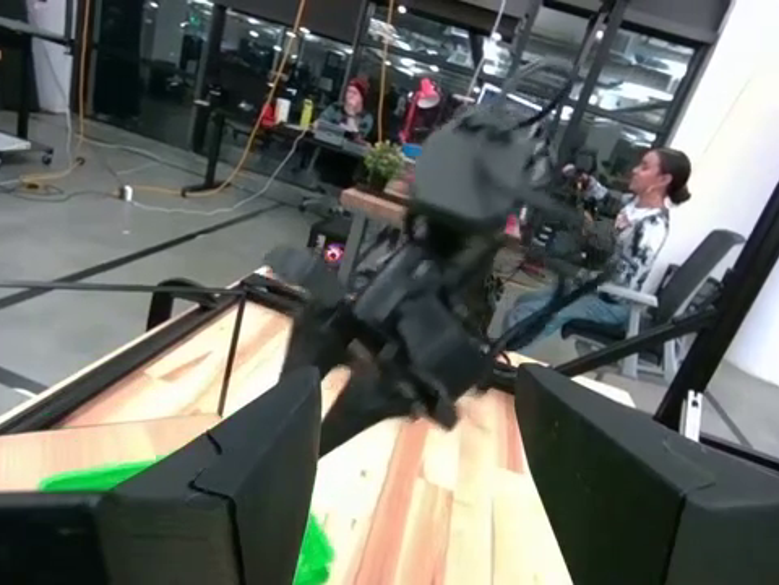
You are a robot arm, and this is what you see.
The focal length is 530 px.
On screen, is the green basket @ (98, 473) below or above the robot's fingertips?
The green basket @ (98, 473) appears below the robot's fingertips in the 2D image.

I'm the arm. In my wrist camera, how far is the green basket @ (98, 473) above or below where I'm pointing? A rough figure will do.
Roughly 9 inches down.

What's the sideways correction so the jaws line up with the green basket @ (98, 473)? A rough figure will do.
Roughly 9 inches left for the green basket @ (98, 473).

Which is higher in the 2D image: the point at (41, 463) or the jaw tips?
In the 2D image, the jaw tips appear higher than the point at (41, 463).

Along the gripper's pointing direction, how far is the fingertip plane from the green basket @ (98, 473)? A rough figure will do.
10 inches in the pointing direction.

